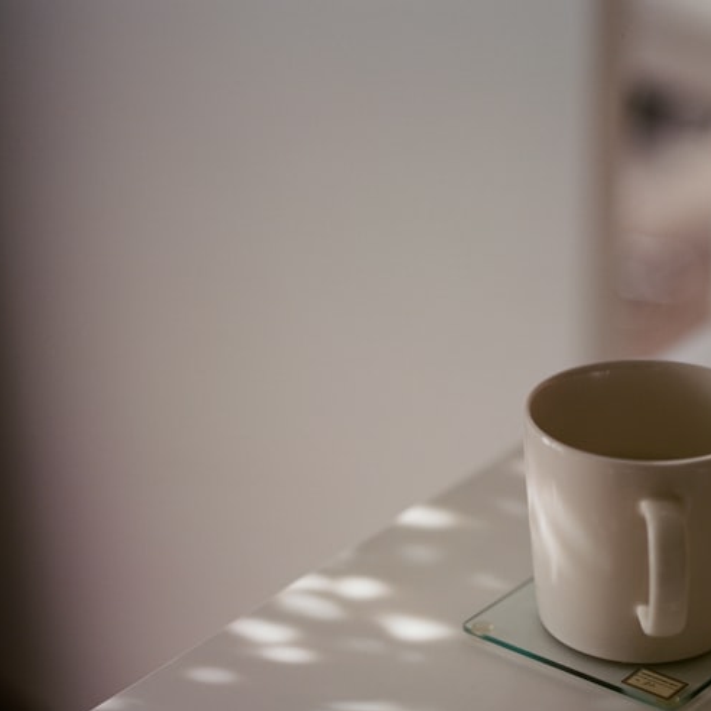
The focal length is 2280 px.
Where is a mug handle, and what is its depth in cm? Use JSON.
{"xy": [664, 568], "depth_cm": 81.1}
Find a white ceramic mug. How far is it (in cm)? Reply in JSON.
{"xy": [643, 505], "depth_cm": 80.5}
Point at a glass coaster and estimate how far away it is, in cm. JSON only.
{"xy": [627, 677], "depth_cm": 84.8}
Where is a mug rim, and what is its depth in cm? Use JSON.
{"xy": [640, 366], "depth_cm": 89.4}
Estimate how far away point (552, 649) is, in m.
0.862
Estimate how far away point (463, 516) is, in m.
0.961
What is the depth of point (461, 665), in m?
0.857
